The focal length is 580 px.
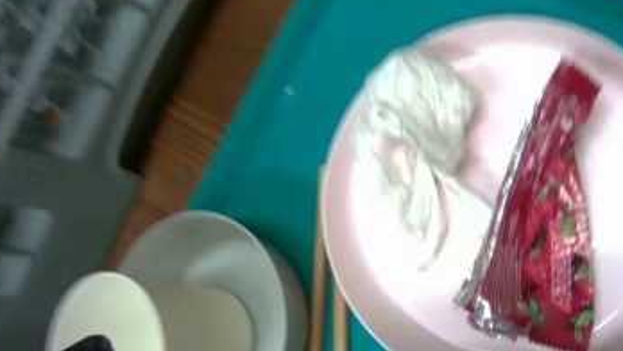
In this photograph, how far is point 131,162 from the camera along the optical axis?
0.417 meters

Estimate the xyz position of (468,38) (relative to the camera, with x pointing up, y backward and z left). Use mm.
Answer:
(73, -299, -83)

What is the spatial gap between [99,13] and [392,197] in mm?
205

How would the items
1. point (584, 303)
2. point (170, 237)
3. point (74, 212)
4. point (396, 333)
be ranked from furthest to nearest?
point (74, 212)
point (170, 237)
point (396, 333)
point (584, 303)

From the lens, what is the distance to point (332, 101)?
35.4 cm

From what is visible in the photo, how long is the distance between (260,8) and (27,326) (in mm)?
260

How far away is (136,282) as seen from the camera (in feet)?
0.946

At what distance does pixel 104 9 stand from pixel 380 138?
0.604 ft

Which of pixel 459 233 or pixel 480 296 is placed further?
pixel 459 233

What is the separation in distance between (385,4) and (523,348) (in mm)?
209

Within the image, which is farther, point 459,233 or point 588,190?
point 459,233

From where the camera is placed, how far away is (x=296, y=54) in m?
0.368

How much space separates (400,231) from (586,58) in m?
0.131

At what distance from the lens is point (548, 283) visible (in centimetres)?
26.5

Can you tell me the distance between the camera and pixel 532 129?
26.5 cm

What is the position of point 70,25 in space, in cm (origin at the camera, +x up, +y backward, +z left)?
(8.5, -34.1, 13.5)

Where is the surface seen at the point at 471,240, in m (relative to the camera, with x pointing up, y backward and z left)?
(-0.034, -0.297, -0.084)

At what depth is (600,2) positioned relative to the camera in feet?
0.928

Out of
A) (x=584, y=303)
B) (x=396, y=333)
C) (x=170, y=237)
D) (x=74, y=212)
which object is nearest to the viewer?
(x=584, y=303)

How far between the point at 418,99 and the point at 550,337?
138mm

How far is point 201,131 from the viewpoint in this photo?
0.403 metres

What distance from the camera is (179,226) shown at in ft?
1.116
